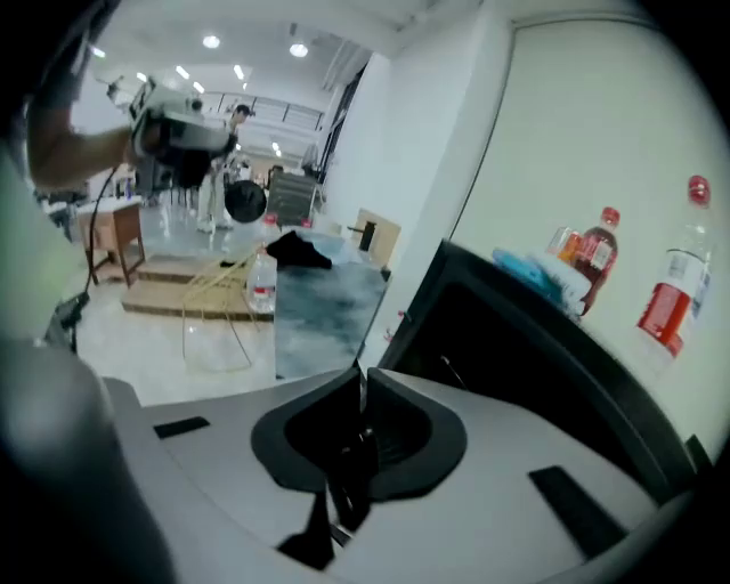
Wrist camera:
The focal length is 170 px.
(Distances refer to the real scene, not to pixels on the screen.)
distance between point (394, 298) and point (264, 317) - 41.0 inches.
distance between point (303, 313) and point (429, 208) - 29.6 inches.
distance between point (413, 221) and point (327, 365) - 39.3 inches.
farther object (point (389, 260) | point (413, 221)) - Point (389, 260).
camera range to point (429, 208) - 28.5 inches.
